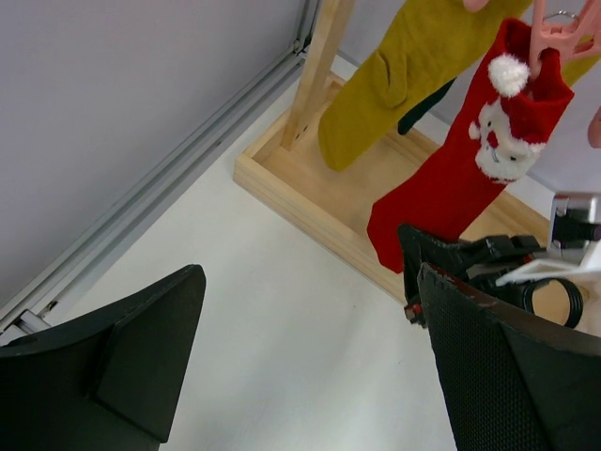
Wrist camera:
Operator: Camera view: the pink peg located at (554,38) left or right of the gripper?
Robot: Right.
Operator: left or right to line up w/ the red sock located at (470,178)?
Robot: Right.
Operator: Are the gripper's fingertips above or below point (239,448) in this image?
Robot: Above.
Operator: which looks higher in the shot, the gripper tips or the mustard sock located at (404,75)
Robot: The mustard sock located at (404,75).
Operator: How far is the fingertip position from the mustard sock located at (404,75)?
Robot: ~9.6 inches.
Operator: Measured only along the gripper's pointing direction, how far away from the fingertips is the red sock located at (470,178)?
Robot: ~4.4 inches.
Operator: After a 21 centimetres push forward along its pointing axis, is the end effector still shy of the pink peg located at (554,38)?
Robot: No.
